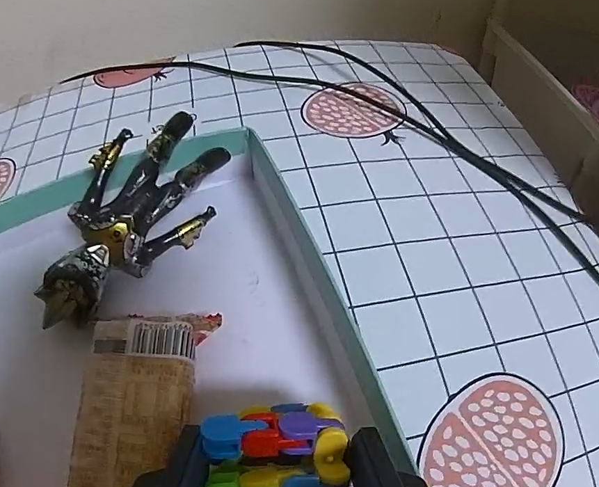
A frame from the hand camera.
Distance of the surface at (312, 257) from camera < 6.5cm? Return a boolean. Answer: false
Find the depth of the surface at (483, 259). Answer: 19.5cm
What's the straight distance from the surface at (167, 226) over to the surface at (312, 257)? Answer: 7.9cm
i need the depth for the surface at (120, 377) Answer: 12.5cm
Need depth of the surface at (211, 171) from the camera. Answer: 19.4cm
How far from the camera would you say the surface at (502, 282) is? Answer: 18.7cm
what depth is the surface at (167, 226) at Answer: 19.9cm
